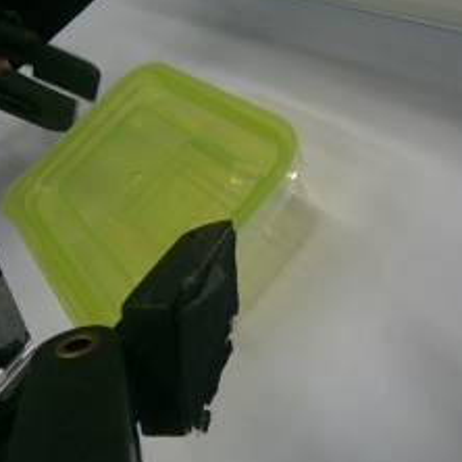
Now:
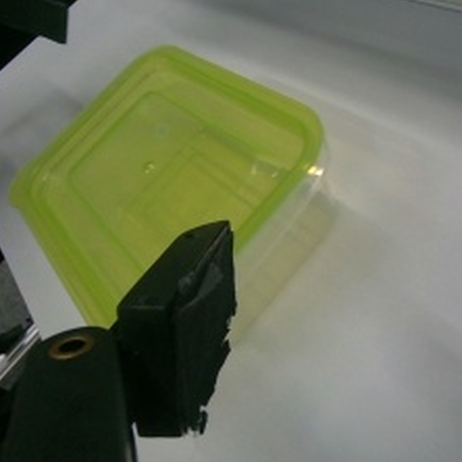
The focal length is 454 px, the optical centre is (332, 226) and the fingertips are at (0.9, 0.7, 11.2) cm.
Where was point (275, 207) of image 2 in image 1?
[252, 211]
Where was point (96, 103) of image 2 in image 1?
[88, 117]
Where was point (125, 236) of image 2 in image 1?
[115, 245]
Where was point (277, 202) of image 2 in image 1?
[254, 207]
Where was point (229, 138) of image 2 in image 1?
[213, 148]
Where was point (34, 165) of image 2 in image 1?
[28, 177]
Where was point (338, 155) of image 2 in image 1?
[313, 162]
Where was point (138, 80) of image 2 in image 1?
[127, 95]
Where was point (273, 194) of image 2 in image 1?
[250, 199]
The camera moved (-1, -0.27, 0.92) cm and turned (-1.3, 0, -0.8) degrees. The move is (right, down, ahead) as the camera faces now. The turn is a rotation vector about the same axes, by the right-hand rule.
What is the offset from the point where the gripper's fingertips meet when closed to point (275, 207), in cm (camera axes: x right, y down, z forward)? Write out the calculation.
Same point in image 1: (252, 211)
Lens distortion: small
Without the rotation = (252, 211) rotated by (1.3, 0, 0.8) degrees = (252, 200)
Shift in x = 252 − 275 = -23 px
Pixels from centre = 252 − 332 = -80 px
Depth = (focal length × move right − pixels from centre × move ahead) / shift = (454 × (-1) − (-80) × 0.92) / (-23) = (-454 − (-73.6)) / (-23) = -380.4 / (-23) = 16.5 cm
Right of the camera = (x − centre x) × depth / focal length = (275 − 332) × 16.5 / 454 = -2.1 cm
Down from the camera = (y − centre y) × depth / focal length = (207 − 226) × 16.5 / 454 = -0.7 cm
Offset = (right, down, depth) − fingertips = (-2.1, -0.7, 16.5) − (0.9, 0.7, 11.2) = (-3.0, -1.4, 5.3) cm
Would the fingertips close on that exact spot? no
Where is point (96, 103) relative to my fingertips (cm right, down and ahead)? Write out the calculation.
Same point in image 1: (88, 117)
Lens distortion: small
Without the rotation = (88, 117) rotated by (1.3, 0, 0.8) degrees = (88, 103)
Shift in x = 88 − 96 = -8 px, too small to triangulate
Depth ≈ 24.1 cm
Right of the camera = (x − centre x) × depth / focal length = (96 − 332) × 24.1 / 454 = -12.5 cm
Down from the camera = (y − centre y) × depth / focal length = (103 − 226) × 24.1 / 454 = -6.5 cm
Offset = (right, down, depth) − fingertips = (-12.5, -6.5, 24.1) − (0.9, 0.7, 11.2) = (-13.4, -7.2, 12.9) cm
Would the fingertips close on that exact spot? no
